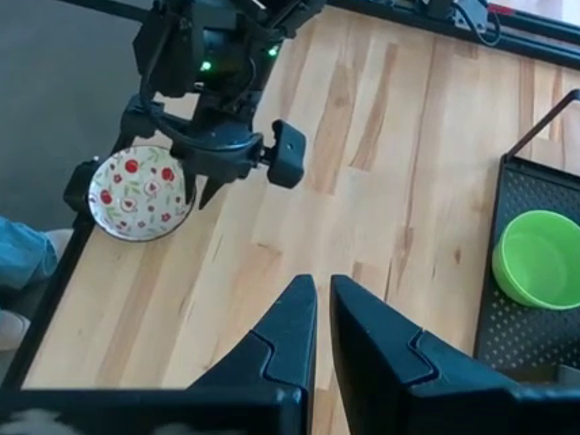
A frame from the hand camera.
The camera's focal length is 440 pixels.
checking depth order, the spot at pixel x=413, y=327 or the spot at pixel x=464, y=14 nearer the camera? The spot at pixel x=413, y=327.
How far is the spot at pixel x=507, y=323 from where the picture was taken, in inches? About 20.8 inches.
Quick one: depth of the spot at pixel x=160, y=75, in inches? About 14.0 inches.
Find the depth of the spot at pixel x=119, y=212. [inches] About 20.1 inches.
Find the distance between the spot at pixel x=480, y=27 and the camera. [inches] About 27.4 inches.
